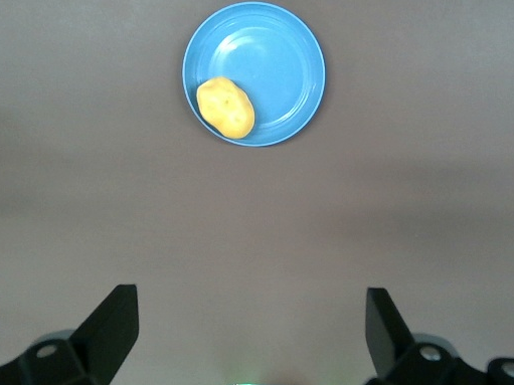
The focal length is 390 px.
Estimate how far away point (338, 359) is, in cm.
67.5
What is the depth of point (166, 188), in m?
0.605
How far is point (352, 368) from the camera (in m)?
0.679
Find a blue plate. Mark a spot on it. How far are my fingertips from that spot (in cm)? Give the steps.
Where the fingertips would meet: at (255, 296), depth: about 16.4 cm
Blue plate: at (257, 44), depth: about 55.5 cm
Ahead = object depth - fingertip depth = 55.5 - 16.4 = 39.1 cm
Right of the fingertips: about -2.4 cm
Down from the fingertips: about -21.6 cm
Straight-line distance = sqrt(ahead^2 + right^2 + down^2) = sqrt(39.1^2 + (-2.4)^2 + (-21.6)^2) = 44.7 cm
